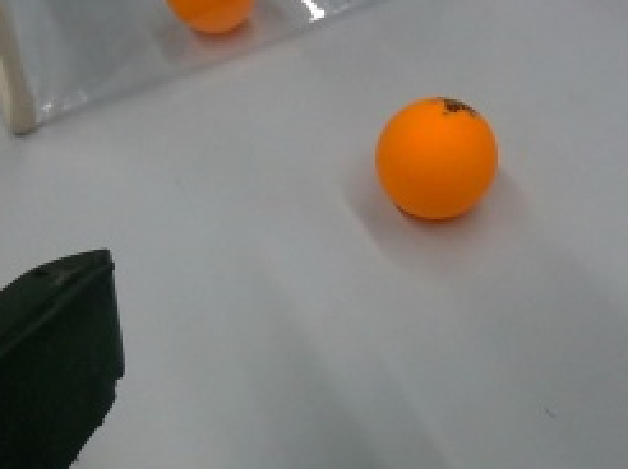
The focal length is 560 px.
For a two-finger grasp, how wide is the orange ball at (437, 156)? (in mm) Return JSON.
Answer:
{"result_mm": 37}
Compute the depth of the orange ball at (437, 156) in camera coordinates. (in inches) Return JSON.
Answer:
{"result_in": 6.6}
